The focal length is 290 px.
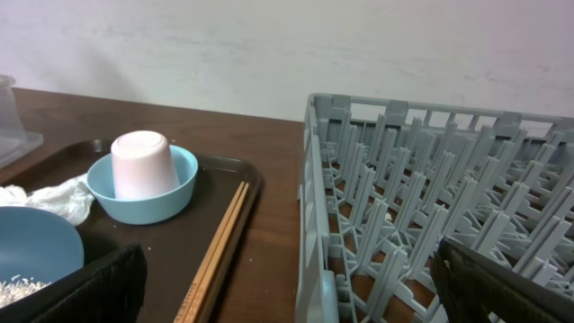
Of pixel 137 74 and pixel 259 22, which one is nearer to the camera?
pixel 259 22

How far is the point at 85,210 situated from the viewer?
0.315m

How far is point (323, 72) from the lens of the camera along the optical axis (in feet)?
1.846

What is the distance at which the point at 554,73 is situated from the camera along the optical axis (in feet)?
1.708

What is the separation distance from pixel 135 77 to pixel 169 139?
215mm

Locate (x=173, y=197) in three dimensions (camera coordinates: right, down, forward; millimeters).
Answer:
(-125, 39, 318)

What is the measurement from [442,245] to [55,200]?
1.245 feet

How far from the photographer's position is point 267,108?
612mm

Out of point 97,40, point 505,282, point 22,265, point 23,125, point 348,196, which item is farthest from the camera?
point 97,40

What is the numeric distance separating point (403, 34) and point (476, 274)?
53.2 cm

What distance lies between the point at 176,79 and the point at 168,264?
43.8 cm

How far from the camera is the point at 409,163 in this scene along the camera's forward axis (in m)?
0.464

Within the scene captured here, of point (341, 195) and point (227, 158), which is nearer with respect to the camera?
point (341, 195)

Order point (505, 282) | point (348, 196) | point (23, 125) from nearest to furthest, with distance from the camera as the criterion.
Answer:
1. point (505, 282)
2. point (348, 196)
3. point (23, 125)

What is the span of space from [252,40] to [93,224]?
40.5cm

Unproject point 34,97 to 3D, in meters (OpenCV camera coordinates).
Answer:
(-0.541, -0.137, 0.613)

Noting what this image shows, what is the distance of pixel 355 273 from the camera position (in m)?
0.287

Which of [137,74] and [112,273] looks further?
[137,74]

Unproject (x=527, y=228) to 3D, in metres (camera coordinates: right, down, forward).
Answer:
(0.305, 0.086, 0.370)

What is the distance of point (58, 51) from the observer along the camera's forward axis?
60.6cm

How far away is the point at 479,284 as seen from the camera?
0.243ft

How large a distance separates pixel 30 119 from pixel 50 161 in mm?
208

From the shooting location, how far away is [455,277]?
0.084 m
